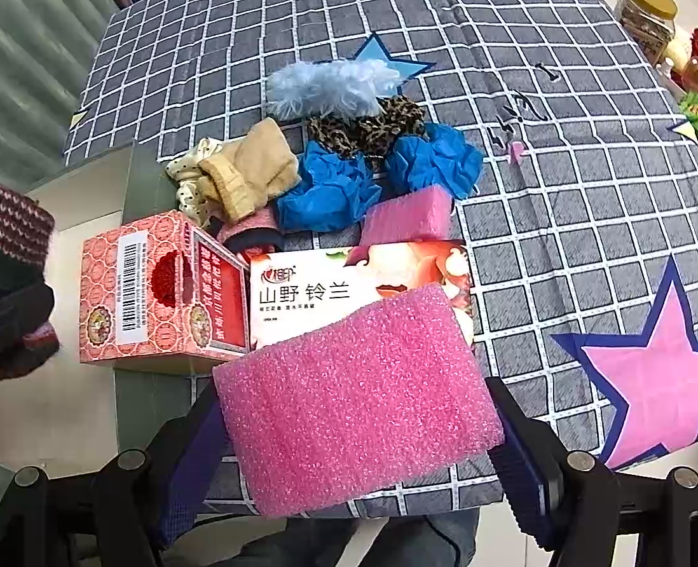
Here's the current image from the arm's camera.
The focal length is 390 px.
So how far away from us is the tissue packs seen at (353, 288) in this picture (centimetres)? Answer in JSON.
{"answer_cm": 25.9}
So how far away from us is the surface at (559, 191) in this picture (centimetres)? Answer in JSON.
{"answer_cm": 31.9}
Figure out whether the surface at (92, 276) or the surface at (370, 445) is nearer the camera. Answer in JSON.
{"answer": "surface at (370, 445)"}
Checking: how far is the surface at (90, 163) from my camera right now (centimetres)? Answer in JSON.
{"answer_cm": 29.3}
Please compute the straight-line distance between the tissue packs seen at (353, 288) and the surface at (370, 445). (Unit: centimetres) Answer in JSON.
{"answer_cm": 17.5}
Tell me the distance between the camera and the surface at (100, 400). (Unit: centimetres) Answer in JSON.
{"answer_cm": 33.1}
